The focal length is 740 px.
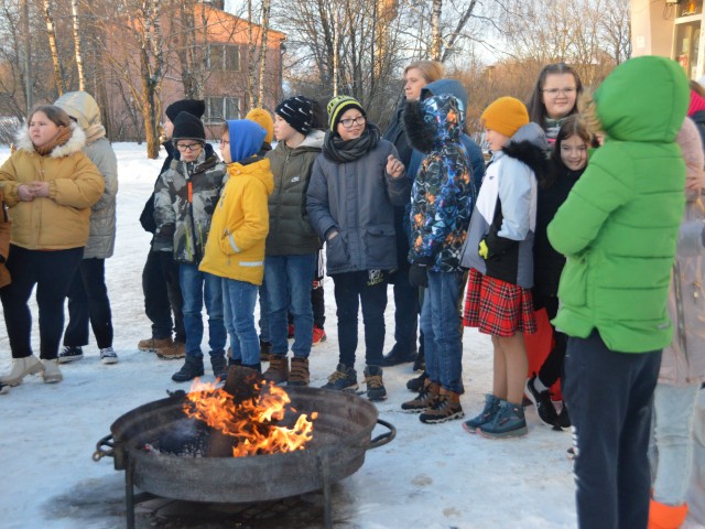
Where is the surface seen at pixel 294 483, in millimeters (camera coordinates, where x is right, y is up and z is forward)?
(-247, -933, 3160)

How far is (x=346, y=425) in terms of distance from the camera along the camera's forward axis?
3969 millimetres

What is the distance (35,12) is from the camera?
32500 mm

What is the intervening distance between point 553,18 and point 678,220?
123ft

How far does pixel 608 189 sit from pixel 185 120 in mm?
3800

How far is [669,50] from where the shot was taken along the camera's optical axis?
15094 millimetres

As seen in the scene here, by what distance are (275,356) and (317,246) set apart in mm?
902

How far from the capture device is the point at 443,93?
16.5ft

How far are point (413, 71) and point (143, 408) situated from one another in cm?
330

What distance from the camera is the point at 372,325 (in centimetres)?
532

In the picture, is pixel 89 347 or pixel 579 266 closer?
pixel 579 266

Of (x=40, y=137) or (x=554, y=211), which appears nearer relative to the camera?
(x=554, y=211)

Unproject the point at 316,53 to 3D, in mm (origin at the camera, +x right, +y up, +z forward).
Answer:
(-1246, 7341, 25766)

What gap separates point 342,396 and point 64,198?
2761 millimetres

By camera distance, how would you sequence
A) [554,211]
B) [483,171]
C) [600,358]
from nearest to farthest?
[600,358], [554,211], [483,171]

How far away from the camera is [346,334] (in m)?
5.41

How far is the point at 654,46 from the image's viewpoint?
595 inches

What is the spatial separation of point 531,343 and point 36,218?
12.0 ft

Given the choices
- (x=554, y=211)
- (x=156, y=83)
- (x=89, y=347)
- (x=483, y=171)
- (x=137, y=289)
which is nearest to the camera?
(x=554, y=211)

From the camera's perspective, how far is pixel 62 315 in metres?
5.73

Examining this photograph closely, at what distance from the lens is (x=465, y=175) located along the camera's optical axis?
4711 mm

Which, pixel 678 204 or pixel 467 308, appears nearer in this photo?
pixel 678 204

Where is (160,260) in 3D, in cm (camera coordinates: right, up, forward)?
(-162, 3, 622)
